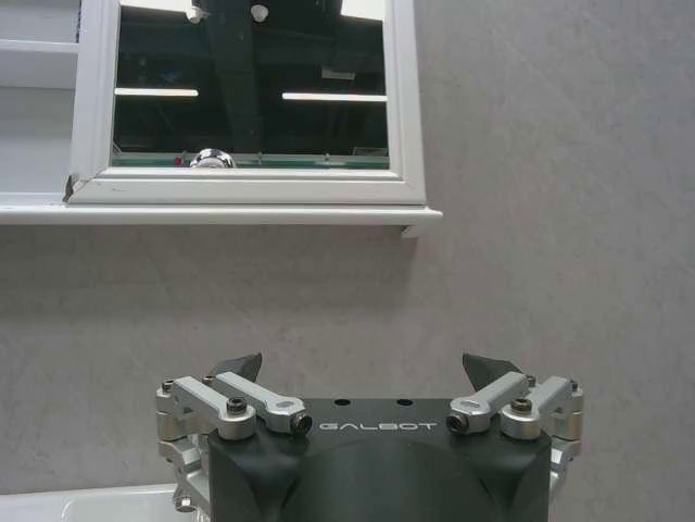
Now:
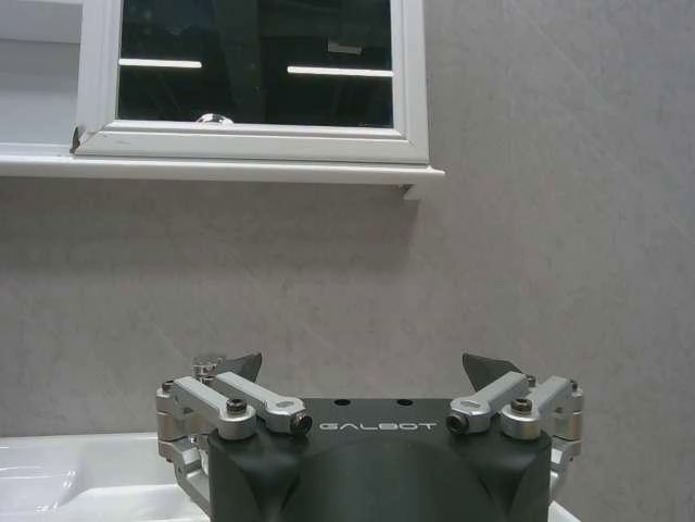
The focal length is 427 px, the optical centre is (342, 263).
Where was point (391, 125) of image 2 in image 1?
[387, 166]
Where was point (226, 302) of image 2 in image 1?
[222, 347]
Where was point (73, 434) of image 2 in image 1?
[63, 490]
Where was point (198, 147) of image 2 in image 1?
[192, 193]
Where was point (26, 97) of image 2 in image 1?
[20, 142]
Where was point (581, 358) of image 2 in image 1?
[586, 395]
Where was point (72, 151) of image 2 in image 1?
[65, 200]
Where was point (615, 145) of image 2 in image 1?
[610, 178]
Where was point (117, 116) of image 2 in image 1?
[111, 162]
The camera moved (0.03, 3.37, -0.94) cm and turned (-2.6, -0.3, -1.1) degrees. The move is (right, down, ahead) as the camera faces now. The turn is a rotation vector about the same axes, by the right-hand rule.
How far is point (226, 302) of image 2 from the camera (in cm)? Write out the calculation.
In image 1: (222, 347)
Lens distortion: small
Corrected for the turn = (222, 347) rotated by (2.6, 0.3, 1.1) degrees = (224, 325)
Shift in y = 325 − 302 = 23 px
Pixels from centre = 325 − 263 = 62 px
Depth = (focal length × move down − pixels from centre × move ahead) / shift = (427 × 3.37 − 62 × (-0.94)) / 23 = (1438.99 − (-58.28)) / 23 = 1497.27 / 23 = 65.1 cm
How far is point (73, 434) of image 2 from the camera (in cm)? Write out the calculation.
In image 1: (63, 490)
Lens distortion: small
Corrected for the turn = (63, 490) rotated by (2.6, 0.3, 1.1) degrees = (68, 460)
Shift in y = 460 − 434 = 26 px
Pixels from centre = 460 − 263 = 197 px
Depth = (focal length × move down − pixels from centre × move ahead) / shift = (427 × 3.37 − 197 × (-0.94)) / 26 = (1438.99 − (-185.18)) / 26 = 1624.17 / 26 = 62.5 cm
